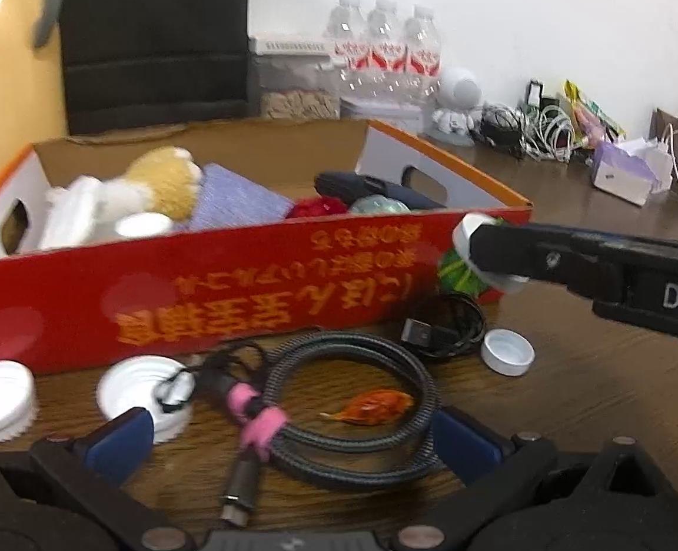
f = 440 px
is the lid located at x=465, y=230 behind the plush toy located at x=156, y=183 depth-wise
Nope.
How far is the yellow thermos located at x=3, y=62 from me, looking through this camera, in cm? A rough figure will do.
Approximately 28 cm.
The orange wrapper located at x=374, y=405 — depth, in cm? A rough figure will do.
Approximately 18 cm.
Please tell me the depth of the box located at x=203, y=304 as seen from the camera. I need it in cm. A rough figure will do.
Approximately 19 cm.
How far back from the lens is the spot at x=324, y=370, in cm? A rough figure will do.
Approximately 21 cm.
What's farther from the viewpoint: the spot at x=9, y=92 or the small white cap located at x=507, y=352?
The spot at x=9, y=92.
